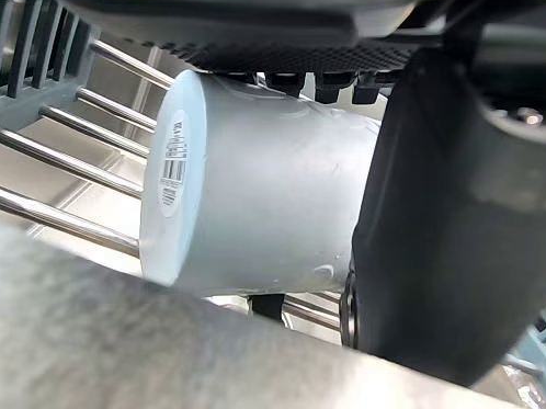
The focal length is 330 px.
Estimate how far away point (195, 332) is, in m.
0.04
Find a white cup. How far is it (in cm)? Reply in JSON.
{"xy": [258, 200], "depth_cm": 7.5}
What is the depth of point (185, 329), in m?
0.04
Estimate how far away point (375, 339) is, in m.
0.07
